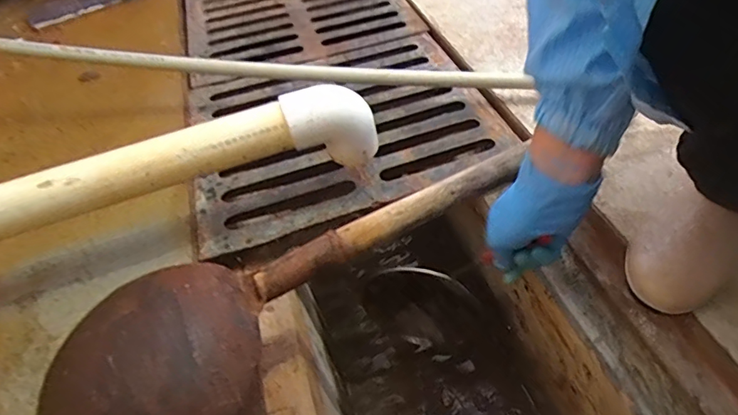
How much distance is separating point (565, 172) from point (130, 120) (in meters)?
0.627

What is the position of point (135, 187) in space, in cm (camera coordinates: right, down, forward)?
(-22.1, -2.0, 51.1)

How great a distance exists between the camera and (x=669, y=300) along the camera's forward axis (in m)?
0.392

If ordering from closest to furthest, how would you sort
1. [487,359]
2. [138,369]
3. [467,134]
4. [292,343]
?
[138,369], [292,343], [467,134], [487,359]

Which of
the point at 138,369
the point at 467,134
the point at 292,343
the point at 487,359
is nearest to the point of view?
the point at 138,369

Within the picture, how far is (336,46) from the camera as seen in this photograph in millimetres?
842

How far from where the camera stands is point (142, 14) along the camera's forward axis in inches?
43.72

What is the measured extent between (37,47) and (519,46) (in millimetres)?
680

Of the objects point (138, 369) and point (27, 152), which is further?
point (27, 152)

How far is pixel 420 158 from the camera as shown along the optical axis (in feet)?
2.020

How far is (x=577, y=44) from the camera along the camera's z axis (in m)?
0.320

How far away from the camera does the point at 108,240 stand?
60.1 cm

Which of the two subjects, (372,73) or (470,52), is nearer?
(372,73)

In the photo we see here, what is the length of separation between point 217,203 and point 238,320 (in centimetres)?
23.7

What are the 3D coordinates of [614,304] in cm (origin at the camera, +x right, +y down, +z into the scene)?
(24.7, 9.7, 47.0)

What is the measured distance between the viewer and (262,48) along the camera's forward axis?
0.881 m

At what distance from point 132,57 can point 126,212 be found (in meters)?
0.246

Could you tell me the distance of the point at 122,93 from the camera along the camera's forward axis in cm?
84.4

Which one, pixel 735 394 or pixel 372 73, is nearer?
pixel 735 394

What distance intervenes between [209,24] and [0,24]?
0.434 m

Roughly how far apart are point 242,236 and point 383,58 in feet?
1.296

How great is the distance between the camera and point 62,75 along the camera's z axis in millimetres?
901

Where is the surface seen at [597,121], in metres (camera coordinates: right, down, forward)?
(0.172, -0.064, 0.349)
